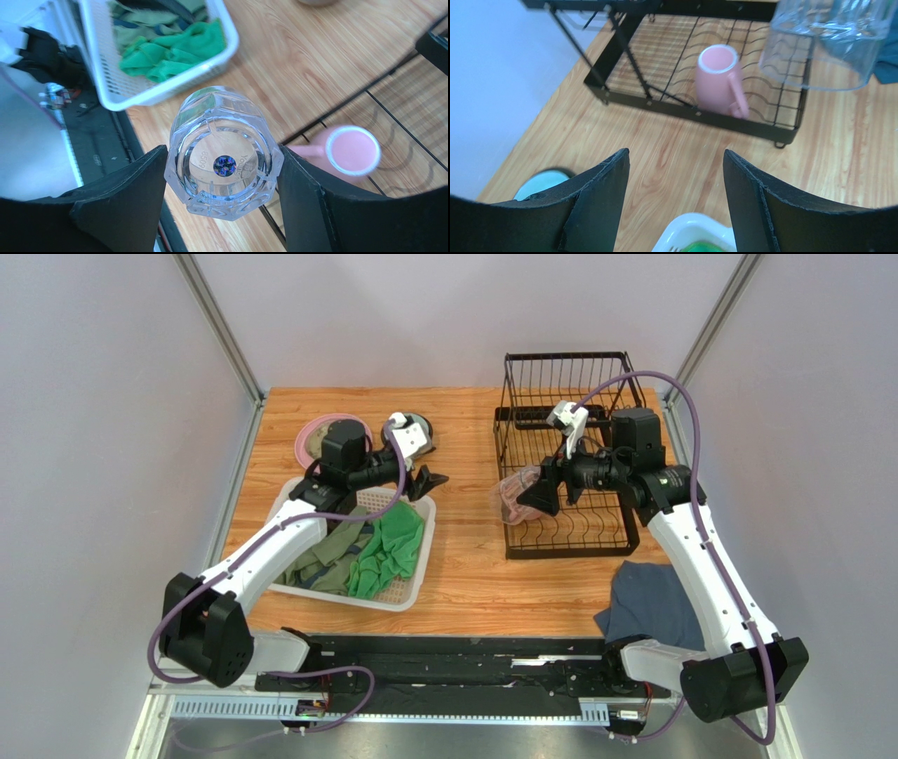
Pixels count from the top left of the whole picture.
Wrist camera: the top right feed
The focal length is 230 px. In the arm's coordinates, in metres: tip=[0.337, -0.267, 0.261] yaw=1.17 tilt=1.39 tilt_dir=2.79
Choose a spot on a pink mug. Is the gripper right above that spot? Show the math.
Pink mug: at (721, 78)
Going straight down, the gripper lands at: (713, 215)
Offset right in the picture ≈ 0.034 m
Offset up in the picture ≈ 0.170 m
Picture right, in the arm's axes = (cos(yaw), sin(yaw)) = (cos(1.17), sin(1.17)) = (0.390, 0.921)
Picture up, in the arm's axes = (-sin(yaw), cos(yaw)) = (-0.921, 0.390)
Move = offset right * picture right + offset up * picture up = 0.034 * (0.390, 0.921) + 0.170 * (-0.921, 0.390) = (-0.143, 0.098) m
Goal = tip + move = (0.337, -0.267) + (-0.143, 0.098) = (0.194, -0.169) m
Distance to move = sqrt((-0.143)^2 + 0.098^2) = 0.173 m
Lined up (within 0.02 m)? 0.173 >= 0.02, so no
